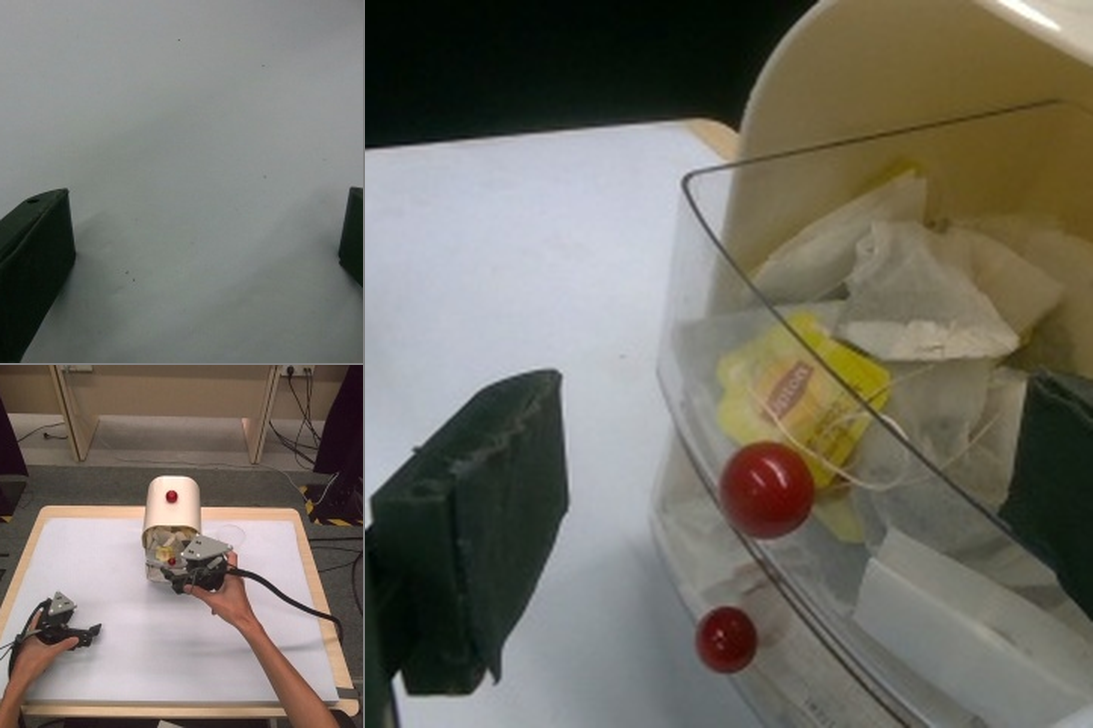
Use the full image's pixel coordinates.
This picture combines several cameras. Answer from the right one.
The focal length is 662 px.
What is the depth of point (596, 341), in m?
0.334
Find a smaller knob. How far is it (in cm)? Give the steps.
Pixel: (727, 638)
Edges: (697, 640), (758, 640)
Size in the image = 758 - 697 = 61 px
Physical size: about 1.6 cm
Distance from the camera = focal length * physical size / size in the image = 662 * 1.6 / 61 = 17.4 cm
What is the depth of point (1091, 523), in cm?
7.9
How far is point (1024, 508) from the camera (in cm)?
9.1
